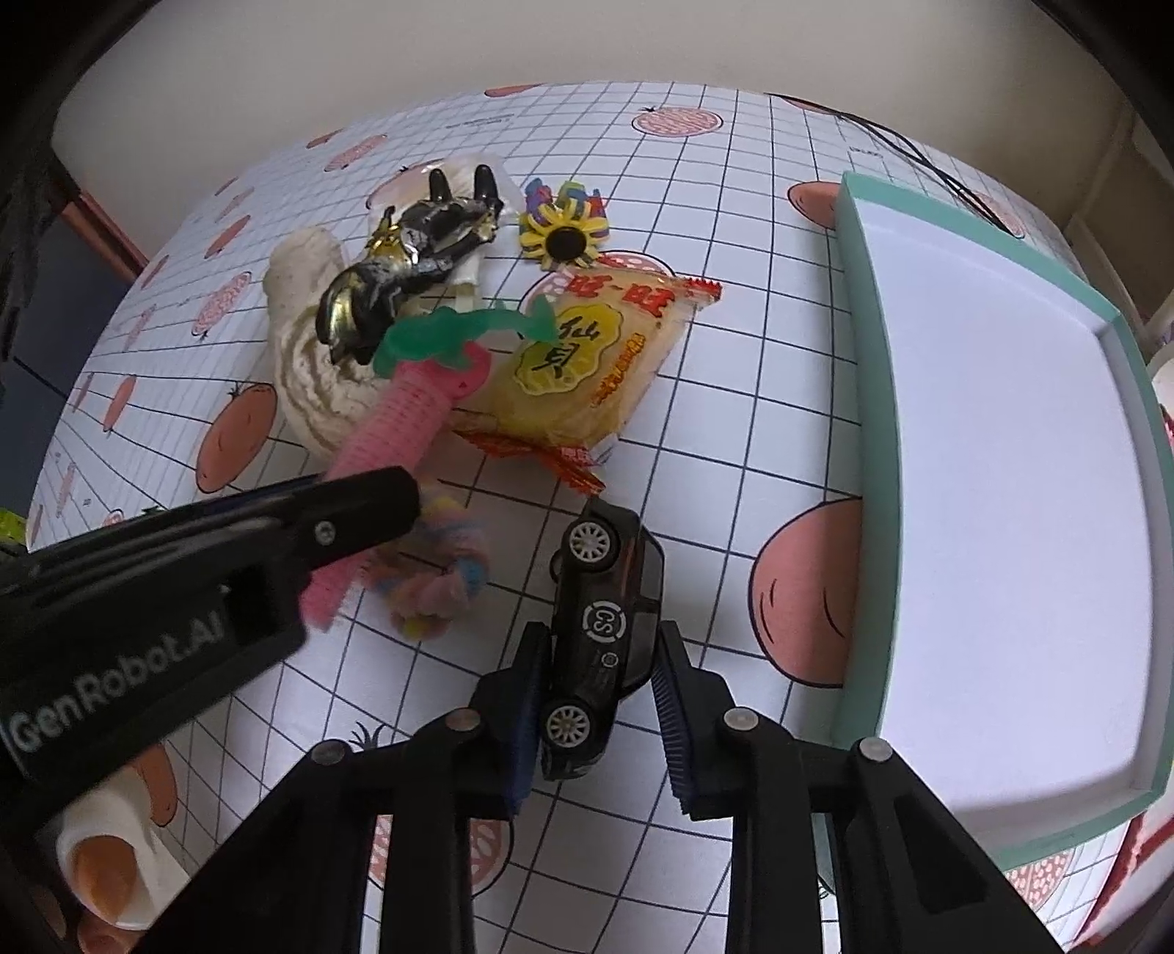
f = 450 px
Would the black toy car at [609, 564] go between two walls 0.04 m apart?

yes

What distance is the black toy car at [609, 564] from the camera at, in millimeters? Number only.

107

